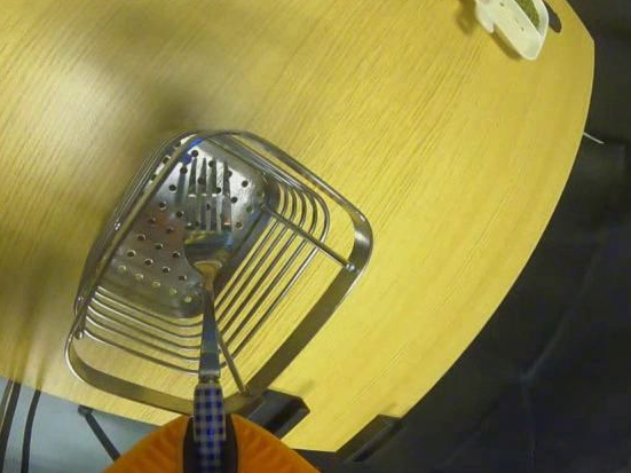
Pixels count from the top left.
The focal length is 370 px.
sensor-to-point at 80,354 distance (m): 0.19
farther from viewpoint the wooden table @ 115,7 vs the point at 237,250: point at 237,250
lens-to-point at 21,360 distance (m): 0.17
